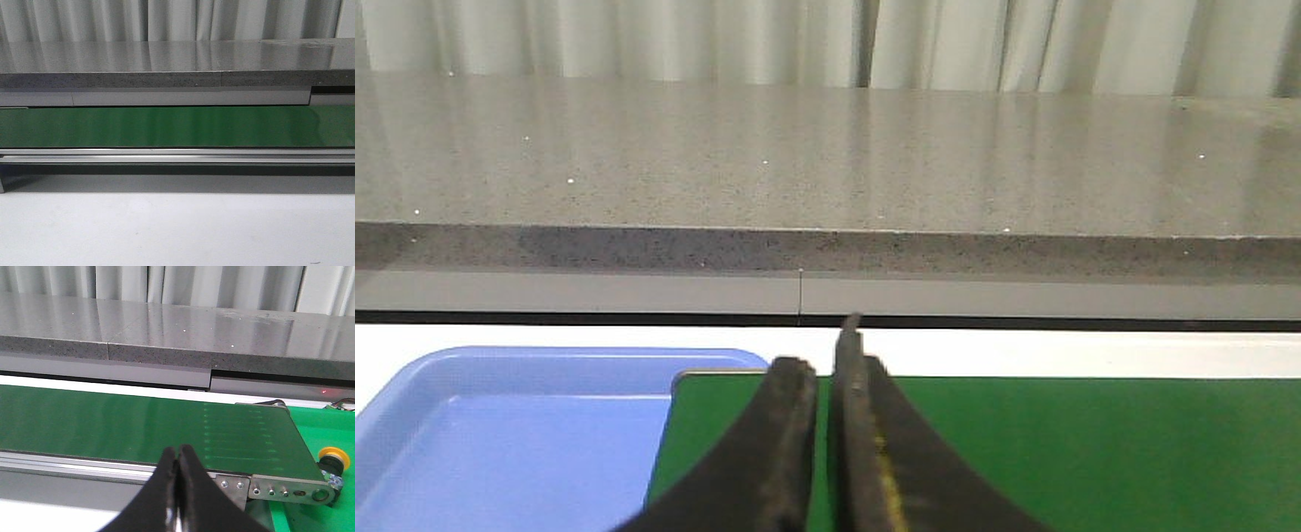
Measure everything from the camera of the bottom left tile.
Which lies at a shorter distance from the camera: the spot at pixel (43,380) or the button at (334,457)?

The button at (334,457)

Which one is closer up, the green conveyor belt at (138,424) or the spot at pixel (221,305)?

The green conveyor belt at (138,424)

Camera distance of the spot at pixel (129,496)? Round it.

33 cm

